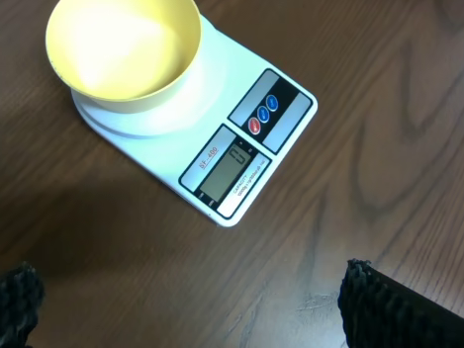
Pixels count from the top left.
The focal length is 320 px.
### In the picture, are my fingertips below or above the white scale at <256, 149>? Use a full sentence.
In the picture, the fingertips are below the white scale at <256, 149>.

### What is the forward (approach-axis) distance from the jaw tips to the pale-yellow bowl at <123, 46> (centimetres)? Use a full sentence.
The gripper's remaining advance to be level with the pale-yellow bowl at <123, 46> is 23.2 cm.

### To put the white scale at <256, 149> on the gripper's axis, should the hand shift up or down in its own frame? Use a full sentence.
To aim directly at the white scale at <256, 149>, the end effector must shift, in its own frame, down.

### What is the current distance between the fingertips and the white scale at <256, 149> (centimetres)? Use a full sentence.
Distance from the claw tips to the white scale at <256, 149> is estimated at 20.5 cm.

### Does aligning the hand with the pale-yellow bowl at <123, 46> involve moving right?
no

